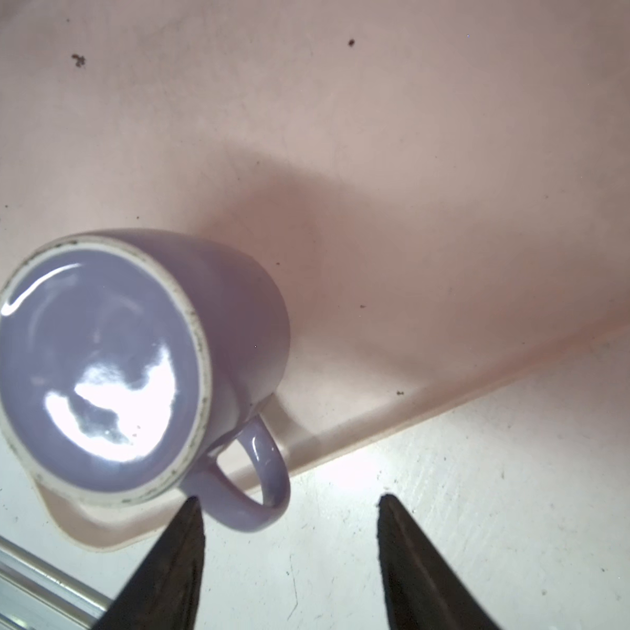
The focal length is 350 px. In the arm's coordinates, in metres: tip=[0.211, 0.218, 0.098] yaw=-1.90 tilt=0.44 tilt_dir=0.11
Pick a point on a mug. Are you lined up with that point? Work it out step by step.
Mug: at (138, 339)
Going straight down, the gripper lands at: (313, 408)
Gap right in the picture ≈ -0.039 m
Gap up in the picture ≈ 0.044 m
Picture right, in the arm's axes = (cos(yaw), sin(yaw)) = (cos(-1.90), sin(-1.90)) = (-0.323, -0.946)
Picture up, in the arm's axes = (-sin(yaw), cos(yaw)) = (0.946, -0.323)
Move = gap right · picture right + gap up · picture up = -0.039 · (-0.323, -0.946) + 0.044 · (0.946, -0.323) = (0.054, 0.023) m
Target = tip + move = (0.211, 0.218) + (0.054, 0.023) = (0.265, 0.241) m
Length of the move = √(0.054² + 0.023²) = 0.059 m
Lined up (within 0.02 m)? 0.059 ≥ 0.02, so no
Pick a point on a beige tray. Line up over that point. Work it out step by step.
Beige tray: at (484, 176)
Going straight down, the gripper lands at: (313, 408)
Gap right in the picture ≈ 0.075 m
Gap up in the picture ≈ 0.103 m
Picture right, in the arm's axes = (cos(yaw), sin(yaw)) = (cos(-1.90), sin(-1.90)) = (-0.323, -0.946)
Picture up, in the arm's axes = (-sin(yaw), cos(yaw)) = (0.946, -0.323)
Move = gap right · picture right + gap up · picture up = 0.075 · (-0.323, -0.946) + 0.103 · (0.946, -0.323) = (0.073, -0.104) m
Target = tip + move = (0.211, 0.218) + (0.073, -0.104) = (0.284, 0.114) m
Length of the move = √(0.073² + (-0.104)²) = 0.127 m
Already lined up (within 0.02 m)? 0.127 ≥ 0.02, so no
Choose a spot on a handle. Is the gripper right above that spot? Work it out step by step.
Handle: at (247, 515)
Going straight down, the gripper lands at: (313, 408)
Gap right in the picture ≈ -0.017 m
Gap up in the picture ≈ -0.016 m
Picture right, in the arm's axes = (cos(yaw), sin(yaw)) = (cos(-1.90), sin(-1.90)) = (-0.323, -0.946)
Picture up, in the arm's axes = (-sin(yaw), cos(yaw)) = (0.946, -0.323)
Move = gap right · picture right + gap up · picture up = -0.017 · (-0.323, -0.946) + (-0.016) · (0.946, -0.323) = (-0.010, 0.021) m
Target = tip + move = (0.211, 0.218) + (-0.010, 0.021) = (0.201, 0.239) m
Length of the move = √((-0.010)² + 0.021²) = 0.023 m
Lined up (within 0.02 m)? 0.023 ≥ 0.02, so no
